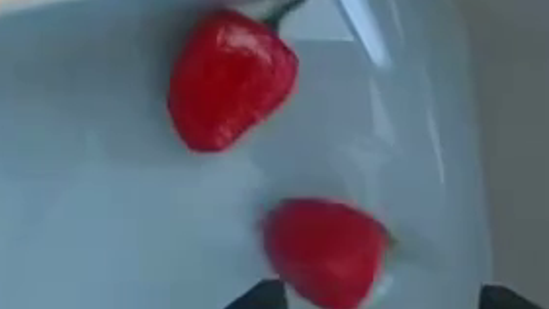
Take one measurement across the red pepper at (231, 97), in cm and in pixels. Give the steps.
Real size ≈ 3.6 cm
Opposite edges: (227, 148), (239, 15)
Size in the image = √((239 − 227)² + (148 − 15)²) = 134 px
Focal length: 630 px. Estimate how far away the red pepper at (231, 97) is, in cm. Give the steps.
Distance from the camera = focal length × real size / size in the image = 630 × 3.6 / 134 = 16.9 cm
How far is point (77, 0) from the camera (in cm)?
10.0
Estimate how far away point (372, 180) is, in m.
0.20
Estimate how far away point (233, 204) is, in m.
0.20
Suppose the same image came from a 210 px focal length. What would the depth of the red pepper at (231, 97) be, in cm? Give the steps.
Distance from the camera = focal length × real size / size in the image = 210 × 3.6 / 134 = 5.6 cm
